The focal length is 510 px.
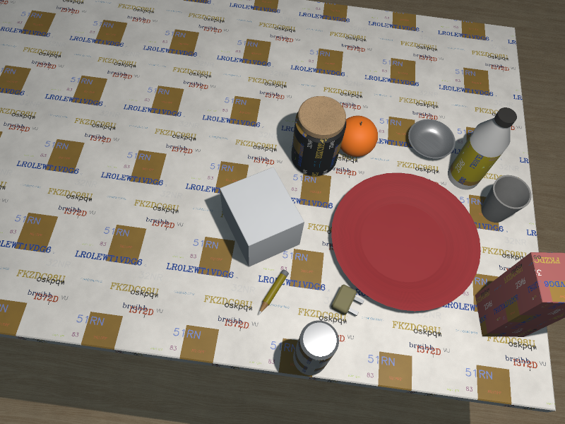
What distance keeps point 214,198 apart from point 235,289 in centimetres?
17.5

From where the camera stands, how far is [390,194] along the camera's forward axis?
93.3cm

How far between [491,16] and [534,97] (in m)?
0.470

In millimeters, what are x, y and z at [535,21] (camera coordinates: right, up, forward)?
(1152, 866, 2334)

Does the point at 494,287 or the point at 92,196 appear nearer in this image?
the point at 494,287

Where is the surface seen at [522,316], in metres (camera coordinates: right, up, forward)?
(0.338, -0.147, 0.722)

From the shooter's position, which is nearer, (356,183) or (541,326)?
(541,326)

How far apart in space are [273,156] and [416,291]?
35.5 centimetres

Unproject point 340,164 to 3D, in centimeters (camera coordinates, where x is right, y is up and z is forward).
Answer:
(10.9, 9.0, 96.8)

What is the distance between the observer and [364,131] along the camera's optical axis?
92.0 cm

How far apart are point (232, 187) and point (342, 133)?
20.7 cm

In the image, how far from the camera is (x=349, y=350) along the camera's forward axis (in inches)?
32.06

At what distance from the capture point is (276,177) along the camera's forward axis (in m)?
0.840

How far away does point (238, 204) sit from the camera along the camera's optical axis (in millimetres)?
814

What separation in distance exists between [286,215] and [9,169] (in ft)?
1.700

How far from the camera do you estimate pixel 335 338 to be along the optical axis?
687 mm

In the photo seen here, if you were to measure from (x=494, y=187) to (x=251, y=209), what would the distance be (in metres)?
0.418

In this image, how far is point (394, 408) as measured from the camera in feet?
5.123

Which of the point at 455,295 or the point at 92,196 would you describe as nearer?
the point at 455,295

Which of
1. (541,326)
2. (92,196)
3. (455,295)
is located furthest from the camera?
(92,196)

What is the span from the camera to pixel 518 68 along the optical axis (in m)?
1.098

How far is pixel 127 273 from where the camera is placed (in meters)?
0.852

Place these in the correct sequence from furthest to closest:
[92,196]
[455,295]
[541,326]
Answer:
[92,196] → [455,295] → [541,326]
